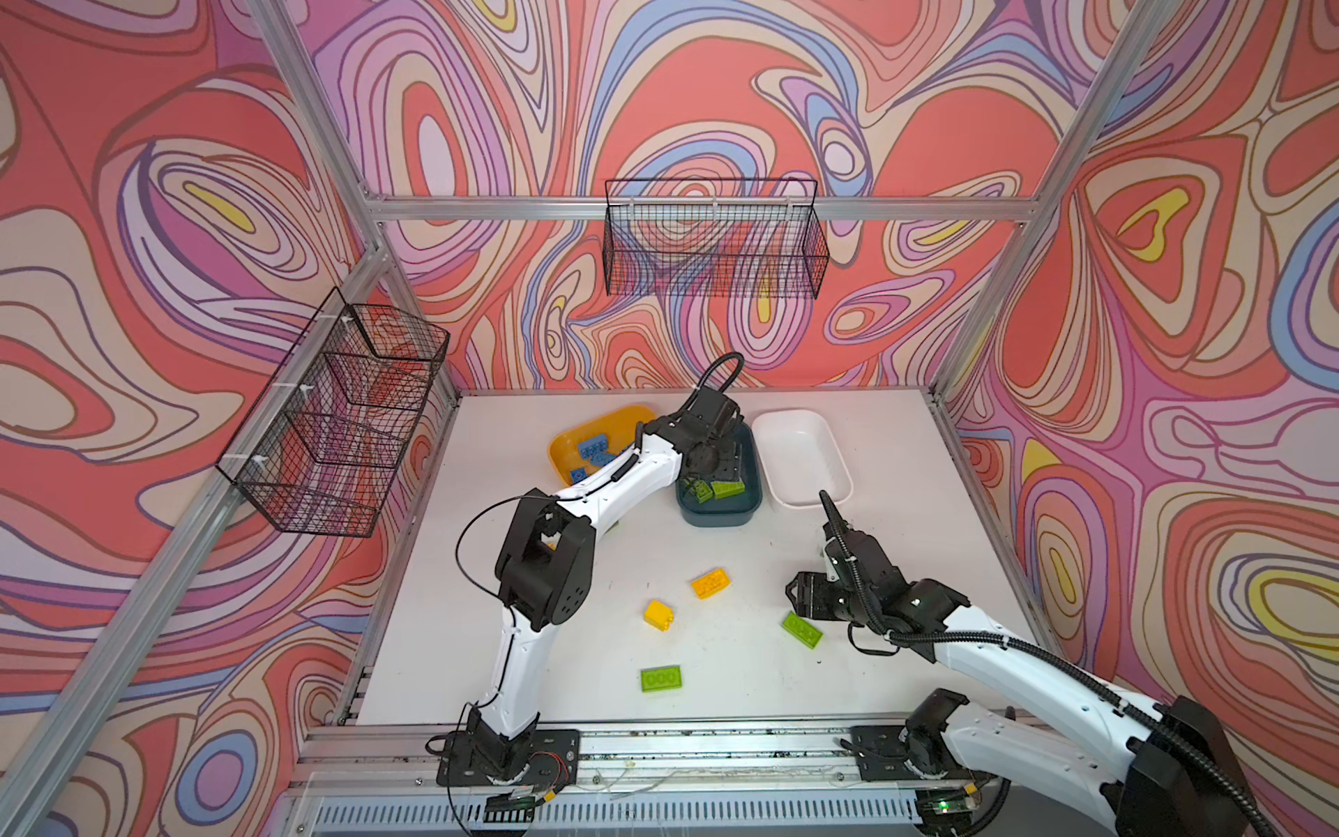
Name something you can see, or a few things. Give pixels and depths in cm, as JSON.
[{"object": "orange yellow lego", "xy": [705, 586], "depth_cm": 91.6}]
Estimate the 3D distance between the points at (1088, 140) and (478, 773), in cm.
135.8
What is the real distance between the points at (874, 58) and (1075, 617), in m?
0.968
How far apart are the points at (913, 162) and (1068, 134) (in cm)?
23.9
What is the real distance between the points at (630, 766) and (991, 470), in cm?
92.2
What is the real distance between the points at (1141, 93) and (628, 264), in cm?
85.0
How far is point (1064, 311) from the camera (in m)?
0.883
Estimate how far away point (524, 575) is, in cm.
54.7
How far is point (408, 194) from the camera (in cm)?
91.9
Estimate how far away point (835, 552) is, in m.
0.657
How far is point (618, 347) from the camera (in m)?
1.190
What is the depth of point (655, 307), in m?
1.128
